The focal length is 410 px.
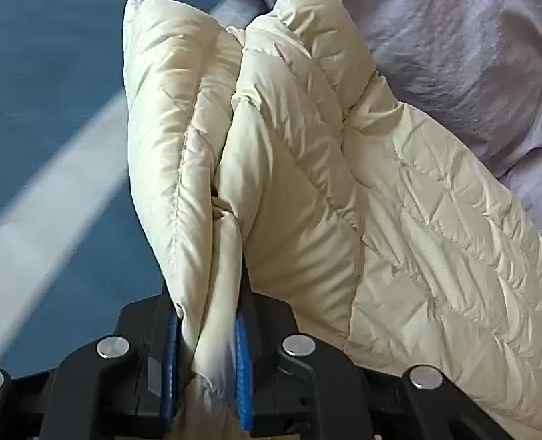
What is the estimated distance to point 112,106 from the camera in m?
0.183

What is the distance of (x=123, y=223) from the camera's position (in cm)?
16.2

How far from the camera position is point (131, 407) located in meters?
0.067

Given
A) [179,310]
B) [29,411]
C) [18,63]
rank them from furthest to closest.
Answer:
[18,63]
[179,310]
[29,411]

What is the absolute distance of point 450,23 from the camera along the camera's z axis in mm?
315

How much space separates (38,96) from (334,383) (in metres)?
0.165

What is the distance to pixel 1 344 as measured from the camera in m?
0.111

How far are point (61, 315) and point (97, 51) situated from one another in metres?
0.138

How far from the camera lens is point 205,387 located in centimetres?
9.0

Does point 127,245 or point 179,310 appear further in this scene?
point 127,245

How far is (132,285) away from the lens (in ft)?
0.508

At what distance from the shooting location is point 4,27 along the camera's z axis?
0.153m

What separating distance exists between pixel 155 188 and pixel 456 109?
36.0 centimetres

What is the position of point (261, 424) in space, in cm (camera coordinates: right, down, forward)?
(-0.1, 3.8, 7.0)

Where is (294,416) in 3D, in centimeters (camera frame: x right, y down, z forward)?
(0.5, 3.7, 7.1)

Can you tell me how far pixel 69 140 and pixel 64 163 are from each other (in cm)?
1.3

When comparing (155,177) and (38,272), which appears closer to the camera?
(155,177)

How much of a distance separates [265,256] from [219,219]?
0.033 meters

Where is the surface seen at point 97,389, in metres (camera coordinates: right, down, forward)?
(-0.030, 0.032, 0.065)

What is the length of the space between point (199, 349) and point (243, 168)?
0.169 feet

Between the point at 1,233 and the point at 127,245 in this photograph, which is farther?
the point at 127,245

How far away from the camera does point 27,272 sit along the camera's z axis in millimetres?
127

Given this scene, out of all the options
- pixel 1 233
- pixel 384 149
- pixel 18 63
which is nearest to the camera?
pixel 1 233
